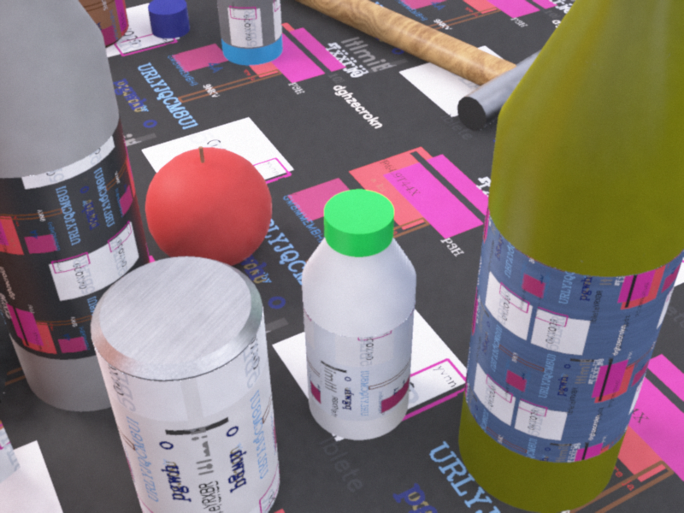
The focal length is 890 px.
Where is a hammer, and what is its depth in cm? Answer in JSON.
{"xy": [437, 54], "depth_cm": 69.6}
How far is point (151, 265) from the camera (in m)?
0.362
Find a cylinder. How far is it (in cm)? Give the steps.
Location: (168, 18)
Edges: (149, 21), (187, 16)
Span in the image = sqrt((187 - 149)^2 + (21 - 16)^2) = 38 px
Real span ≈ 3.2 cm
Depth = focal length * real span / span in the image = 890 * 3.2 / 38 = 74.9 cm
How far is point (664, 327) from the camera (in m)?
0.500
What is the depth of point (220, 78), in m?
0.705
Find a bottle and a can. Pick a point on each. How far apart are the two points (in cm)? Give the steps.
Bottle: pixel (358, 319), depth ≈ 38.8 cm
Can: pixel (190, 386), depth ≈ 32.7 cm
Offset across the image ≈ 6.6 cm
Depth offset = 38.8 - 32.7 = 6.1 cm
Straight-line distance = sqrt(offset across the image^2 + depth offset^2) = sqrt(6.6^2 + 6.1^2) = 9.0 cm
